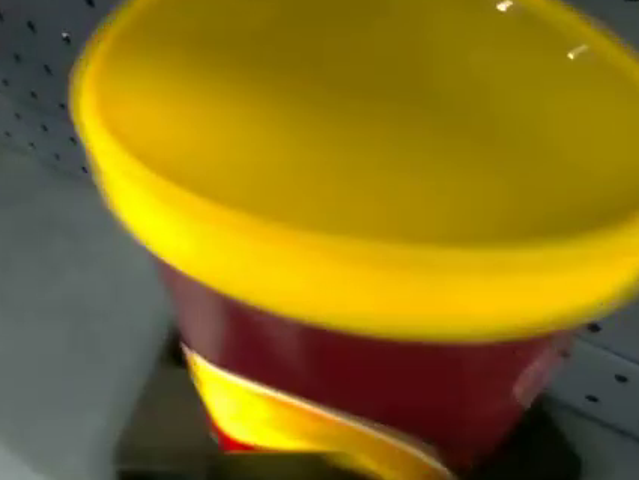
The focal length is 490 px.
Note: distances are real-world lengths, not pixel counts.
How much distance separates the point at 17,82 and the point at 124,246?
12.9 cm

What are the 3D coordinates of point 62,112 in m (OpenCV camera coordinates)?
(-0.166, -0.083, 0.304)

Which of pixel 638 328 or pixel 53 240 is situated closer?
pixel 638 328

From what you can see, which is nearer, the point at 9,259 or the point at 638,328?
the point at 638,328

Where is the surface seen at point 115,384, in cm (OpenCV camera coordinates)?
(-10.4, 7.4, 24.2)

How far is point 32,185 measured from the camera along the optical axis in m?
0.330

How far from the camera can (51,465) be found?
0.697 feet

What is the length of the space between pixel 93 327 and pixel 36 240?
0.266 feet

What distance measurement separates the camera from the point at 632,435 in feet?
0.839

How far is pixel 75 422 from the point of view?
227mm

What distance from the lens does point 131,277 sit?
28.7 centimetres

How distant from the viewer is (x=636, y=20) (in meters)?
0.151

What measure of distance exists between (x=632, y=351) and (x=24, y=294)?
31.0 centimetres

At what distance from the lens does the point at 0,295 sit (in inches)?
10.53

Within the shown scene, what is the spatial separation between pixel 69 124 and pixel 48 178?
2.03 inches

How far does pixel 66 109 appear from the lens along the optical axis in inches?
11.76

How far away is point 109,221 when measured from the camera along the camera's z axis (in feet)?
1.034

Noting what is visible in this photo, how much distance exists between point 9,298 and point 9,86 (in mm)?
146

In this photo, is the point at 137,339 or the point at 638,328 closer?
the point at 638,328

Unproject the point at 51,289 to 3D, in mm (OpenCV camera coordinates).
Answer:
(-156, 29, 274)

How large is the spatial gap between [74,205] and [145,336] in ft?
0.392
